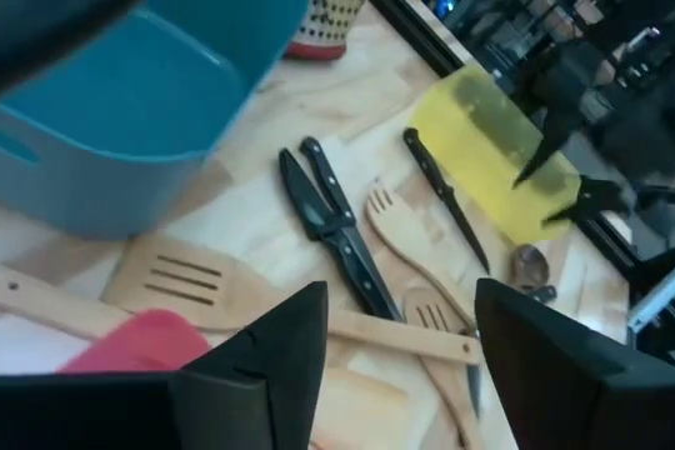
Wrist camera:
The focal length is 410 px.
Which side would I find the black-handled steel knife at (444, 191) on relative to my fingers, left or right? right
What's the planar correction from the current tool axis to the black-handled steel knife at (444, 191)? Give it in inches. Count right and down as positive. [3.3, 3.0]
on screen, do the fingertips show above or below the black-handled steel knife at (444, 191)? below
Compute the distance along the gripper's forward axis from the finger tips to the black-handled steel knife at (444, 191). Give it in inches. 16.0
